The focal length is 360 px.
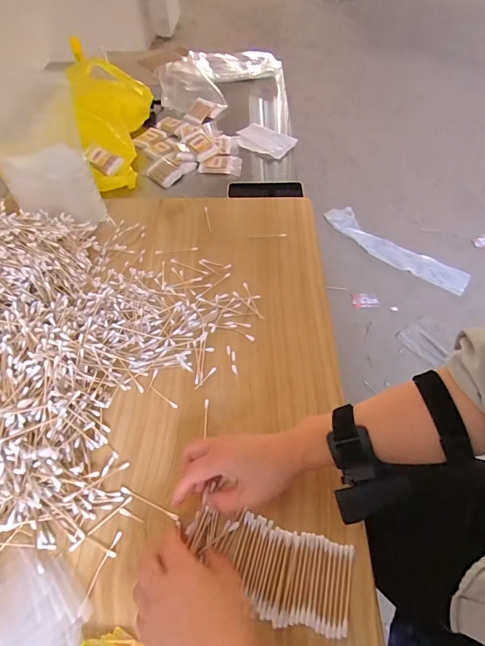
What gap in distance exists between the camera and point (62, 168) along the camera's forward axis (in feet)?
1.943

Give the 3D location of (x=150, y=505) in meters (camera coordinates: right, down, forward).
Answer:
(-0.098, 0.194, 0.391)

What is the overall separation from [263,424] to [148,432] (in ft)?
0.457

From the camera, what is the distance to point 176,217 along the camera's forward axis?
690mm

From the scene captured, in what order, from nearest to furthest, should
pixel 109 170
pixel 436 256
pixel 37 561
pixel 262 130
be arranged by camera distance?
pixel 37 561 → pixel 109 170 → pixel 262 130 → pixel 436 256

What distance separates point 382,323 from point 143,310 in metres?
0.882

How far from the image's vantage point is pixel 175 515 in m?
0.383

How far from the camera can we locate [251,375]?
482mm

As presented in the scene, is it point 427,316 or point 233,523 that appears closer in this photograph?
point 233,523

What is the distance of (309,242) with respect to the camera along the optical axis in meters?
0.651

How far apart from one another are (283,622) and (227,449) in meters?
0.153

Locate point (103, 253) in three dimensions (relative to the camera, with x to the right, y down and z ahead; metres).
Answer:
(-0.237, -0.119, 0.619)

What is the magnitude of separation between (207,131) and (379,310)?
76.7cm

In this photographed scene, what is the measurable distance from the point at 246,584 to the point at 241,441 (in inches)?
5.00

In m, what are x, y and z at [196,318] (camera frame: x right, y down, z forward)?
(-0.068, -0.007, 0.534)

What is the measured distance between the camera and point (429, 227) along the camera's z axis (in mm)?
1478

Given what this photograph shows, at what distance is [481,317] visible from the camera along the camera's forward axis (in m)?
1.215

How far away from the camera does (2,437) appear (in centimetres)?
38.3

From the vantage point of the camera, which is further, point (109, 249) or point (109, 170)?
point (109, 170)

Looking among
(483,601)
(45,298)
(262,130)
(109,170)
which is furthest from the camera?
(262,130)

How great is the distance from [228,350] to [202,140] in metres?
0.598

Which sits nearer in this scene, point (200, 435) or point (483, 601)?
point (483, 601)

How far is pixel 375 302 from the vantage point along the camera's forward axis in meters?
1.235
